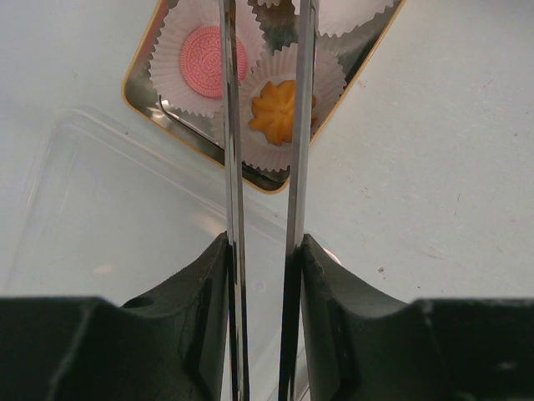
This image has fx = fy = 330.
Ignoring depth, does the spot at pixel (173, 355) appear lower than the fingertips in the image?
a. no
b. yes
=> b
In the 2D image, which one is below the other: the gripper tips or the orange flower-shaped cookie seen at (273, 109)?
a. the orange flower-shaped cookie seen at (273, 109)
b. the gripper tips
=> b
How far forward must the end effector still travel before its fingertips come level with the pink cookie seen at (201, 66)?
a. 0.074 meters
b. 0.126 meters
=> b
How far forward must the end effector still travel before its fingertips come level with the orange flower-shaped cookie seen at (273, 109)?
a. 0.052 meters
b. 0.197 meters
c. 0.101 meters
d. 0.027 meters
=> c
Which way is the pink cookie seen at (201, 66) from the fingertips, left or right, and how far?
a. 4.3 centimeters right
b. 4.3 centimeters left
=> b
